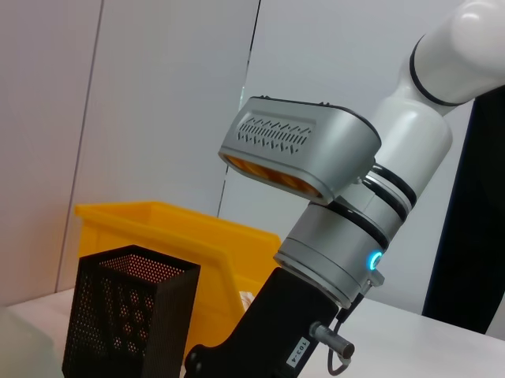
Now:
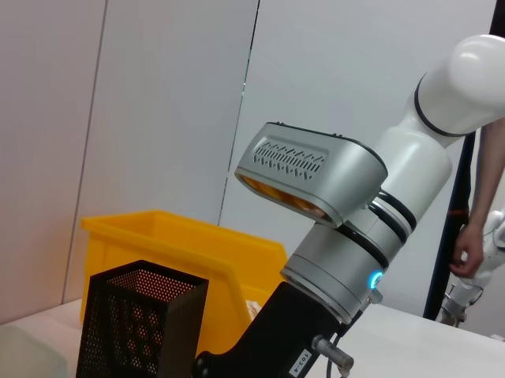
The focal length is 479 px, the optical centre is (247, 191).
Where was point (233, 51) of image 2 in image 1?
[234, 45]
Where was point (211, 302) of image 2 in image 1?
[203, 289]
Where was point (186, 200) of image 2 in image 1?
[184, 193]
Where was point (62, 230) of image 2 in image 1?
[57, 217]
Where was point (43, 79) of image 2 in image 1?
[39, 64]
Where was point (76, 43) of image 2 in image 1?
[74, 29]
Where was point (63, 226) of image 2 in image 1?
[57, 213]
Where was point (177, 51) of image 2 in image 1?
[176, 42]
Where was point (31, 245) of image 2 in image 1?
[24, 230]
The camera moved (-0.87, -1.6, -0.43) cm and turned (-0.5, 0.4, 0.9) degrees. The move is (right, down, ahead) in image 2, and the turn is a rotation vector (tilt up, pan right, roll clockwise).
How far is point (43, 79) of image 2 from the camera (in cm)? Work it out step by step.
Match in image 1: (39, 64)
Lens distortion: small
Corrected for the turn = (39, 64) rotated by (0.5, -0.4, -0.9) degrees = (33, 62)
Shift in y = 62 - 79 = -17 px
Pixels from centre = 62 - 191 = -129 px
Depth = (focal length * move down - pixels from centre * move ahead) / shift = (479 * (-1.6) - (-129) * (-0.43)) / (-17) = (-766.4 - 55.47) / (-17) = -821.87 / (-17) = 48.3 cm
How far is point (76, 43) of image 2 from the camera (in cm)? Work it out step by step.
Match in image 1: (74, 29)
Lens distortion: small
Corrected for the turn = (74, 29) rotated by (0.5, -0.4, -0.9) degrees = (67, 27)
Shift in y = 27 - 43 = -16 px
Pixels from centre = 27 - 191 = -164 px
Depth = (focal length * move down - pixels from centre * move ahead) / shift = (479 * (-1.6) - (-164) * (-0.43)) / (-16) = (-766.4 - 70.52) / (-16) = -836.92 / (-16) = 52.3 cm
